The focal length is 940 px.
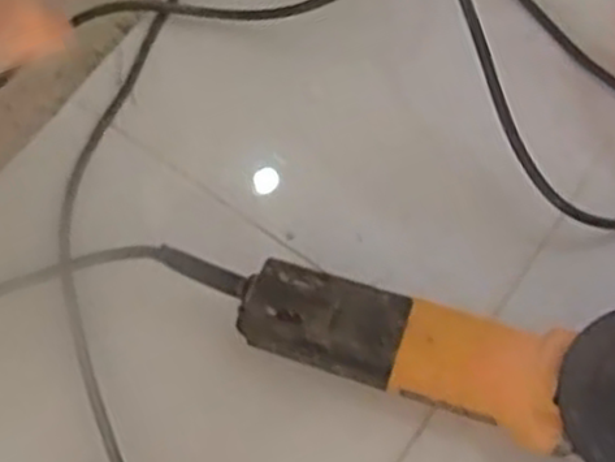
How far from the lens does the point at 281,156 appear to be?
648 millimetres

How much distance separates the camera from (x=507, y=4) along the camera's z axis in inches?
27.40

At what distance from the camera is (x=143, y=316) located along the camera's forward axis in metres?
0.588

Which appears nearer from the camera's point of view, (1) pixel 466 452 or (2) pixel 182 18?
(1) pixel 466 452

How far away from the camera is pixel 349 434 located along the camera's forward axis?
0.570 metres

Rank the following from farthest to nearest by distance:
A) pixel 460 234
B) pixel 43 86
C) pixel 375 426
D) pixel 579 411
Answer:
pixel 43 86
pixel 460 234
pixel 375 426
pixel 579 411

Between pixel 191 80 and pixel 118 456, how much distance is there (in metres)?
0.265

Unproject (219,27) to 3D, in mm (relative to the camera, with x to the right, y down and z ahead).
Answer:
(-63, -144, 671)

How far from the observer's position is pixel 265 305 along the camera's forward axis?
546 mm

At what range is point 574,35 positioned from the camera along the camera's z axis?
0.688m

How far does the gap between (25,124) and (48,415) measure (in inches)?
8.87

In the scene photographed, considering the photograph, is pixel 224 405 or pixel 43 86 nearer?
pixel 224 405

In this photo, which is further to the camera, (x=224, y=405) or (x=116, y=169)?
(x=116, y=169)

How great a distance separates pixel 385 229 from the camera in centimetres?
62.3

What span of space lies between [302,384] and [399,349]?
80mm

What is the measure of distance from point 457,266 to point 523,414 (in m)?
0.130

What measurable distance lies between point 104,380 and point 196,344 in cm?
6.1

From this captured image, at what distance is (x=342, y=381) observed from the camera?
582 millimetres

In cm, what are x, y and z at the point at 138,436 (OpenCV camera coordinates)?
(-9.9, 12.1, 55.1)

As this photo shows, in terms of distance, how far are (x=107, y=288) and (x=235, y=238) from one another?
0.299ft

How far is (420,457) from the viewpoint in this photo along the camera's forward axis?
1.908 ft

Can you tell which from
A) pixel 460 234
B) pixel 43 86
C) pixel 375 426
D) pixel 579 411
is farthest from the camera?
pixel 43 86

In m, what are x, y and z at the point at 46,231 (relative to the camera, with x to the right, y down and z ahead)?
(-0.172, 0.000, 0.621)
